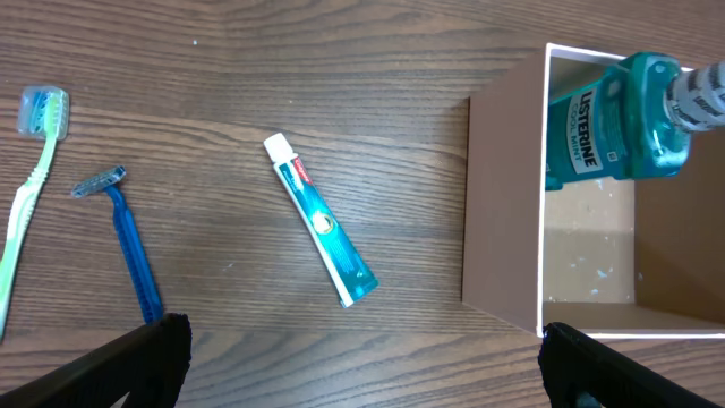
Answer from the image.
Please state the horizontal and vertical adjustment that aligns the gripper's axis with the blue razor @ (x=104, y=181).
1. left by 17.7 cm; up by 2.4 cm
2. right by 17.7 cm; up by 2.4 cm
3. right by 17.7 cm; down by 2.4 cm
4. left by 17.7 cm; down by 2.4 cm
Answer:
4
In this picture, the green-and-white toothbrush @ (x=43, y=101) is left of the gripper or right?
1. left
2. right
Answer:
1
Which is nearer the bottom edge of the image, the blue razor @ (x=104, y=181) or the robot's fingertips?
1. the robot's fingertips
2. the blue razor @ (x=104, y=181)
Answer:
1
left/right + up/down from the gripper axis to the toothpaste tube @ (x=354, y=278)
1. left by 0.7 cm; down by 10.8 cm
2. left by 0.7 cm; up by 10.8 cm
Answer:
1
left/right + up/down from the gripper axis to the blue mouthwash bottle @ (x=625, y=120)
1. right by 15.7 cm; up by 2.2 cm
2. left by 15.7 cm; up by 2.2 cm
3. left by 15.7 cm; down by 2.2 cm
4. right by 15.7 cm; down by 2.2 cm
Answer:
1
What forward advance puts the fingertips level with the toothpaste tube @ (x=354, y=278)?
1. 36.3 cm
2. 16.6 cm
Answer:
2
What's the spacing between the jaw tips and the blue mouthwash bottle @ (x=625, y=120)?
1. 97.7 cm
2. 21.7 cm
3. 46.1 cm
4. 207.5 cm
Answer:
2
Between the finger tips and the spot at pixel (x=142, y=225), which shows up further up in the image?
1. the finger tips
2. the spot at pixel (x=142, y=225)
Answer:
2
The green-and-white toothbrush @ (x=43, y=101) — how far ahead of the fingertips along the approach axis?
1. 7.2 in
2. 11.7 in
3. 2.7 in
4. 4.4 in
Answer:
1
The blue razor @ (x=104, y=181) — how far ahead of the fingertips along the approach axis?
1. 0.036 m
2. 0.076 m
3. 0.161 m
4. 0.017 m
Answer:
3
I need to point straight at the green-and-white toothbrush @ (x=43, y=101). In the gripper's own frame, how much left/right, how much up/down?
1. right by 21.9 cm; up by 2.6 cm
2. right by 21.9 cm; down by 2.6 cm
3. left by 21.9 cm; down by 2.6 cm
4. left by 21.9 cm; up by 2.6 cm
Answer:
4
